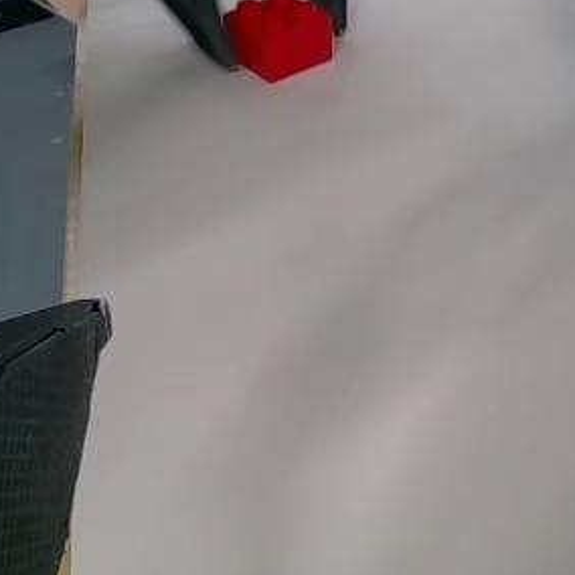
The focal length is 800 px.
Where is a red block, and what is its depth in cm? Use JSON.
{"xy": [284, 37], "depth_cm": 30.5}
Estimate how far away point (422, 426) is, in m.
0.192
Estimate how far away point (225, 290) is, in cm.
22.7
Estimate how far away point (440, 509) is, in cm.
17.5
